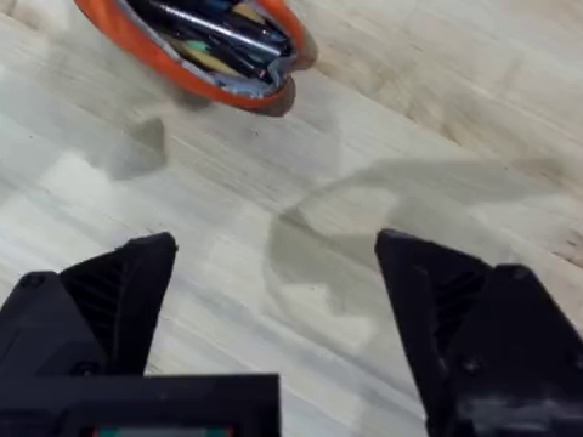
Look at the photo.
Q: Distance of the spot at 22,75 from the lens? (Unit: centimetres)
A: 43.8 cm, roughly.
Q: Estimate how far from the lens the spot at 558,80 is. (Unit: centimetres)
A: Somewhere near 38.1 cm.
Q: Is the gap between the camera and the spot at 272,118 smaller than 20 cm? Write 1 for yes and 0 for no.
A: 0
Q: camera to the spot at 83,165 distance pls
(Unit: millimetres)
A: The depth is 440 mm.
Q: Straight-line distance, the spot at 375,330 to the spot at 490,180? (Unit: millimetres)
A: Best guess: 170 mm.
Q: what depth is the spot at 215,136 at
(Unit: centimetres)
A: Estimated at 42.1 cm.
